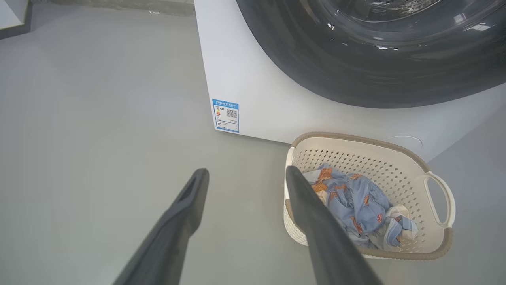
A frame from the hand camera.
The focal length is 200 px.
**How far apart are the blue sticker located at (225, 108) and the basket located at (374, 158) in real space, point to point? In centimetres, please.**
35.8 centimetres or so.

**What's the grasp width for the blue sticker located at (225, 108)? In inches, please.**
2.5 inches, roughly.

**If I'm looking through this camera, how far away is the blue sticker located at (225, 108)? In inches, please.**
Its depth is about 18.6 inches.

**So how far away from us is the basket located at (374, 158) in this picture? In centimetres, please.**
42.8 centimetres.

